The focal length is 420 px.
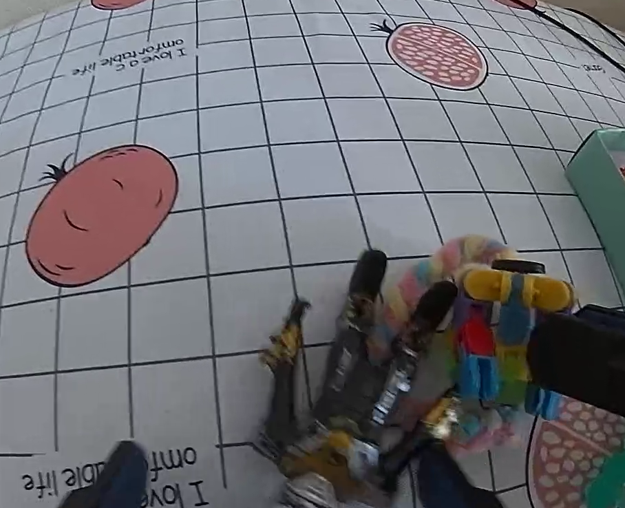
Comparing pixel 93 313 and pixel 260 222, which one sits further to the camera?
pixel 260 222

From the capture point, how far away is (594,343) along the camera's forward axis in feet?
0.26

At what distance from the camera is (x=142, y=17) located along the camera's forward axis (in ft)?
0.75

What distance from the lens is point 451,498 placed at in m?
0.08

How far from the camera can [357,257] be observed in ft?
0.50

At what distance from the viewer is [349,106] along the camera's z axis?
190 millimetres

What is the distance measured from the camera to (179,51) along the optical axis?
8.20 inches

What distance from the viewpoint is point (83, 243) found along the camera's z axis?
0.487 feet

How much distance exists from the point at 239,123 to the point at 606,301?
0.583 feet

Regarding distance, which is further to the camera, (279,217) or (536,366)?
(279,217)

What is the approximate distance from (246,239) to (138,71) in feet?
0.42

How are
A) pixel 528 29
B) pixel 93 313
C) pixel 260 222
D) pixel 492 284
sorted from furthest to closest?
pixel 528 29 > pixel 260 222 > pixel 93 313 > pixel 492 284

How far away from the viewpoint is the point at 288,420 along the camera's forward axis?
0.380 ft

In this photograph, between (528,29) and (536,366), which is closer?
(536,366)

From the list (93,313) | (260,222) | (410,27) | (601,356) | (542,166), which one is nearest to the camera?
(601,356)

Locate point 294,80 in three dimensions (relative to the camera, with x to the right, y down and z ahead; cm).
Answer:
(-0.7, -8.7, 19.7)

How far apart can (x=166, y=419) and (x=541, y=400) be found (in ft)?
0.37

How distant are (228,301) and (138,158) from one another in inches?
3.16

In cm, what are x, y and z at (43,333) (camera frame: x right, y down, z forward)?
(-9.8, 2.5, 13.0)

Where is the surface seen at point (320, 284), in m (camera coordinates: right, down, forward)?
(0.003, 0.011, 0.145)

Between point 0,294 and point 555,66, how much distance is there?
13.41 inches

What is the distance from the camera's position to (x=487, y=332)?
109 mm

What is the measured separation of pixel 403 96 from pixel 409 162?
0.146 ft
